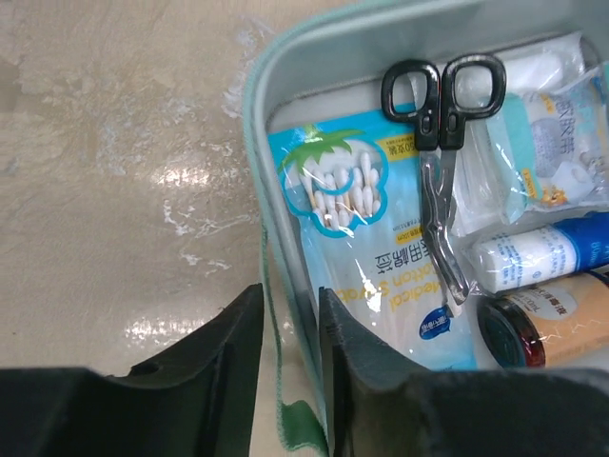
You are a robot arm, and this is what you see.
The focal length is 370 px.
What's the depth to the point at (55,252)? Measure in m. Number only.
0.207

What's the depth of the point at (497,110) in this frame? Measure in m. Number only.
0.185

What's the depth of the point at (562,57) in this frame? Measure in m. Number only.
0.200

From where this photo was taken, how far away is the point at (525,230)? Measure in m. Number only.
0.210

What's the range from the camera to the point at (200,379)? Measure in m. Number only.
0.063

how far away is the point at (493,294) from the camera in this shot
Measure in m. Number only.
0.209

